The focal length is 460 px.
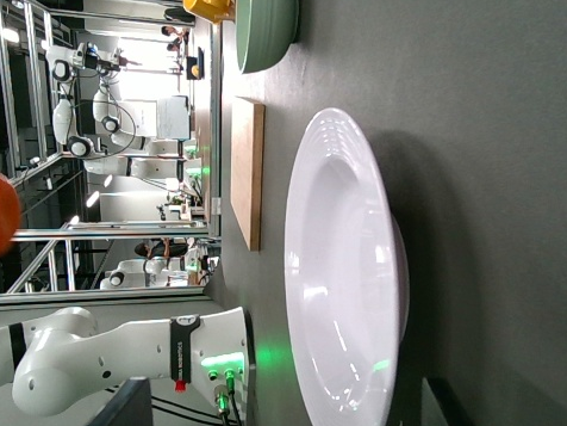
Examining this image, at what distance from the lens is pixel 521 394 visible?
0.17 meters

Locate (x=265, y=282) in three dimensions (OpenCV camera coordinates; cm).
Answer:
(-2.8, 10.8, 71.5)

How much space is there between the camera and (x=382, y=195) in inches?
7.85

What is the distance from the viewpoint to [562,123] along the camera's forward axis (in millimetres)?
151

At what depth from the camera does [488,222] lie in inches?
7.43

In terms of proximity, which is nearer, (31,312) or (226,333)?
(226,333)

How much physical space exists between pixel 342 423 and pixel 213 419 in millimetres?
709

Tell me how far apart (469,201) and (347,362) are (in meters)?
0.15

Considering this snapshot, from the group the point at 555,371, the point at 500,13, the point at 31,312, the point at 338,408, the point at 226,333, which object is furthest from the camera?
the point at 31,312

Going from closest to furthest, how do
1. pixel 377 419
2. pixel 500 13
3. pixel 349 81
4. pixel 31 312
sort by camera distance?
pixel 500 13 → pixel 377 419 → pixel 349 81 → pixel 31 312

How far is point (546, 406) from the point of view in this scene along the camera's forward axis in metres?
0.16

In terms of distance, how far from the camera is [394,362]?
19.3 centimetres

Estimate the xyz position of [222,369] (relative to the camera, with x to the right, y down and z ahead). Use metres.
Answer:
(-0.111, 0.284, 0.835)

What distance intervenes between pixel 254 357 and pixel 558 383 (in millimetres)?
726

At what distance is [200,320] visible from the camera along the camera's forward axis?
2.884 ft

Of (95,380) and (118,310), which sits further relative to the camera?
(118,310)

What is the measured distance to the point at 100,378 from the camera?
814mm

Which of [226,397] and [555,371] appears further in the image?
[226,397]

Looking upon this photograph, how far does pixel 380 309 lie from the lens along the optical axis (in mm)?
269

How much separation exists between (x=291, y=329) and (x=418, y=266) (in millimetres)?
165

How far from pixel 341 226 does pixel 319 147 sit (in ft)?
0.20

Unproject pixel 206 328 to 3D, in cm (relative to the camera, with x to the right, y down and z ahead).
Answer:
(-14.4, 21.8, 87.0)

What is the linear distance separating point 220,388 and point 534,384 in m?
0.75
